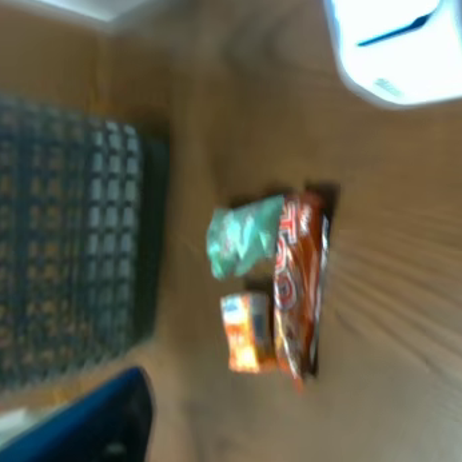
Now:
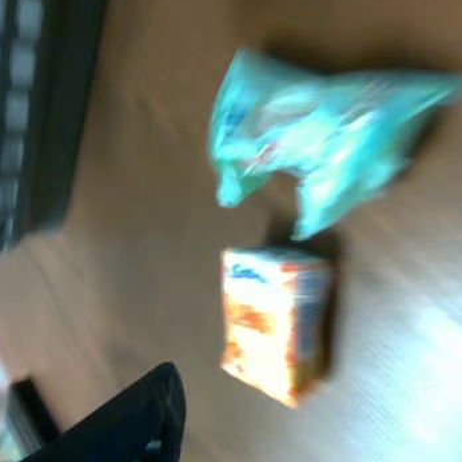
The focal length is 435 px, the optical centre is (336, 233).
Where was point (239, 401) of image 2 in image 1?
[249, 399]
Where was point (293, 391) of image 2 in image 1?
[257, 361]
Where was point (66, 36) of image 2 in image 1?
[145, 224]
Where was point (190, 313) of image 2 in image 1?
[220, 357]
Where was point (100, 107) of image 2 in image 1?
[166, 257]
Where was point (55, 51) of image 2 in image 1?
[141, 232]
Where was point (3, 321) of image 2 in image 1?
hidden
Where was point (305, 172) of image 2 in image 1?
[239, 249]
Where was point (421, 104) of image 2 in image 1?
[272, 209]
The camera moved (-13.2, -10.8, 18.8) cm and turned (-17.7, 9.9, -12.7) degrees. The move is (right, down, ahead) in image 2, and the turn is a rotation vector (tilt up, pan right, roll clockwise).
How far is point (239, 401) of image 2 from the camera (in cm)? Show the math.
Match in image 1: (249, 399)
Lens distortion: small
Without the rotation = (249, 399) rotated by (17.7, -9.9, 12.7) degrees = (155, 232)
Parallax in y = 232 - 401 = -169 px
Pixels from centre = 232 - 233 = -1 px
Depth = (focal length * move down - pixels from centre * move ahead) / parallax = (435 * (-10.8) - (-1) * 18.8) / (-169) = (-4698 - (-18.8)) / (-169) = -4679.2 / (-169) = 27.7 cm
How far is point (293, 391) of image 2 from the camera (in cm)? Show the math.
Match in image 1: (257, 361)
Lens distortion: small
Without the rotation = (257, 361) rotated by (17.7, -9.9, 12.7) degrees = (168, 198)
Parallax in y = 198 - 391 = -193 px
Pixels from centre = 198 - 233 = -35 px
Depth = (focal length * move down - pixels from centre * move ahead) / parallax = (435 * (-10.8) - (-35) * 18.8) / (-193) = (-4698 - (-658)) / (-193) = -4040 / (-193) = 20.9 cm
